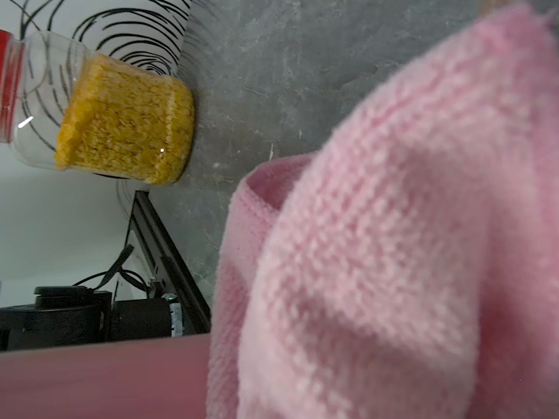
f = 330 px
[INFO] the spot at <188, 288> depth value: 0.390 meters
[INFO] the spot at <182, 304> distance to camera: 0.380 meters
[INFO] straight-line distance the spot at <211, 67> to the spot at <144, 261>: 0.297 meters
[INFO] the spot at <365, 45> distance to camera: 0.201 meters
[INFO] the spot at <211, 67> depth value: 0.412 meters
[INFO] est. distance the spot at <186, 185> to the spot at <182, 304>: 0.140 meters
